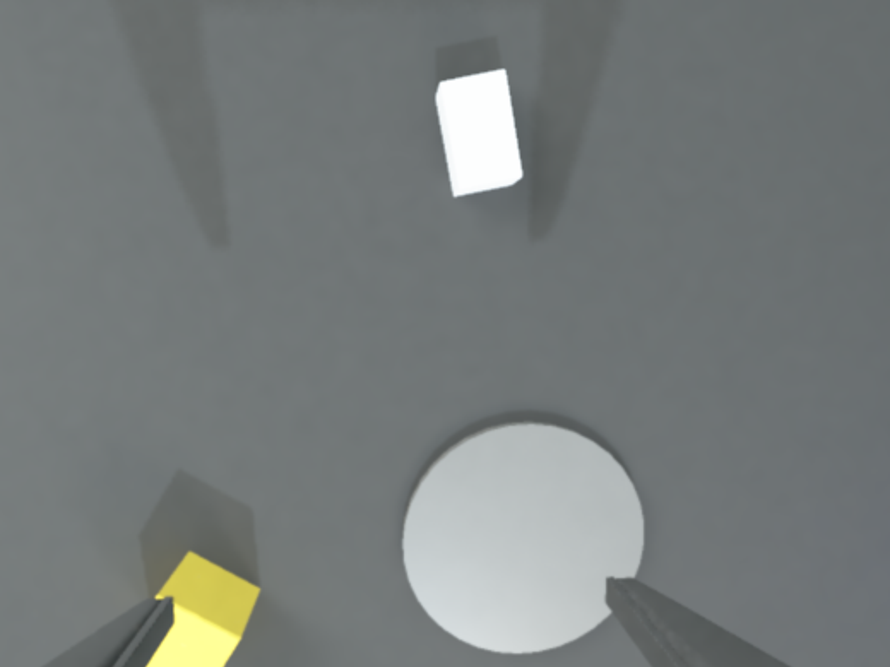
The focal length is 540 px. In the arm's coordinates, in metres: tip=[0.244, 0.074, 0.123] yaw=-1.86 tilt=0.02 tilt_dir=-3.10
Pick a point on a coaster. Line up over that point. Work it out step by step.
Coaster: at (521, 536)
Going straight down, the gripper lands at: (388, 480)
Offset right in the picture ≈ 0.050 m
Offset up in the picture ≈ -0.023 m
Picture right, in the arm's axes = (cos(yaw), sin(yaw)) = (cos(-1.86), sin(-1.86)) = (-0.285, -0.958)
Picture up, in the arm's axes = (-sin(yaw), cos(yaw)) = (0.958, -0.285)
Move = offset right * picture right + offset up * picture up = 0.050 * (-0.285, -0.958) + (-0.023) * (0.958, -0.285) = (-0.036, -0.041) m
Goal = tip + move = (0.244, 0.074) + (-0.036, -0.041) = (0.208, 0.033) m
Length of the move = sqrt((-0.036)^2 + (-0.041)^2) = 0.055 m
Lined up already (within 0.02 m)? 0.055 >= 0.02, so no
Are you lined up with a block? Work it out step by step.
Block: at (199, 628)
Going straight down, the gripper lands at: (388, 480)
Offset right in the picture ≈ -0.063 m
Offset up in the picture ≈ -0.037 m
Picture right, in the arm's axes = (cos(yaw), sin(yaw)) = (cos(-1.86), sin(-1.86)) = (-0.285, -0.958)
Picture up, in the arm's axes = (-sin(yaw), cos(yaw)) = (0.958, -0.285)
Move = offset right * picture right + offset up * picture up = -0.063 * (-0.285, -0.958) + (-0.037) * (0.958, -0.285) = (-0.017, 0.071) m
Goal = tip + move = (0.244, 0.074) + (-0.017, 0.071) = (0.227, 0.145) m
Length of the move = sqrt((-0.017)^2 + 0.071^2) = 0.073 m
Lined up (within 0.02 m)? 0.073 >= 0.02, so no
